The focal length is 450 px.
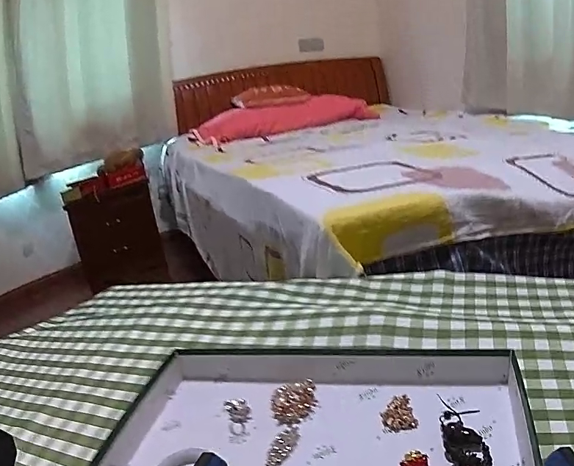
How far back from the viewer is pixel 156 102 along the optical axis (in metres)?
2.393

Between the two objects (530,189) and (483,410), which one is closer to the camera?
(483,410)

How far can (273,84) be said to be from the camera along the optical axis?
2.688 meters

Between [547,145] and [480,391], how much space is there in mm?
1162

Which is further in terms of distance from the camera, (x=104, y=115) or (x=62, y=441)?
(x=104, y=115)

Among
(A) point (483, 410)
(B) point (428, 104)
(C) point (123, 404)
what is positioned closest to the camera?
(A) point (483, 410)

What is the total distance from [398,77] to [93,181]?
1.929 metres

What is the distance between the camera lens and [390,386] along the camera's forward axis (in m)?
0.374

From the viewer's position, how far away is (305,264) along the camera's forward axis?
27.95 inches

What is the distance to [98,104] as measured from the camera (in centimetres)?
231.9

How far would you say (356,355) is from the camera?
1.253 ft

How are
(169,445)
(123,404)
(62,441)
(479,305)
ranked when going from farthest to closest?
(479,305) → (123,404) → (62,441) → (169,445)

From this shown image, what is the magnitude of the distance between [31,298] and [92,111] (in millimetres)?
1095

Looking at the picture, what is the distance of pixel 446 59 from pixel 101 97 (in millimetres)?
1910

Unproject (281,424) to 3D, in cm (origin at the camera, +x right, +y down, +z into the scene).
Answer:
(-0.9, 15.8, 35.4)

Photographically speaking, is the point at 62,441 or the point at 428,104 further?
the point at 428,104

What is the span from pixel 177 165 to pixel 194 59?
2.914 ft

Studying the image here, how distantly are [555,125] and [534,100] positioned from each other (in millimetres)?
144

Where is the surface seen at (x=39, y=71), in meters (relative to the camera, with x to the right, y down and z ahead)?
(-1.379, -0.948, 2.095)

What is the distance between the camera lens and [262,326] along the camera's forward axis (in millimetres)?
520

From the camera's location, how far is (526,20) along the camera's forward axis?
163.2cm

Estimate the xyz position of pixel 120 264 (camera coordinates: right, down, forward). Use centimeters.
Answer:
(-88.2, 12.3, 226.6)

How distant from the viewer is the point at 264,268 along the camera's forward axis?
0.948 m
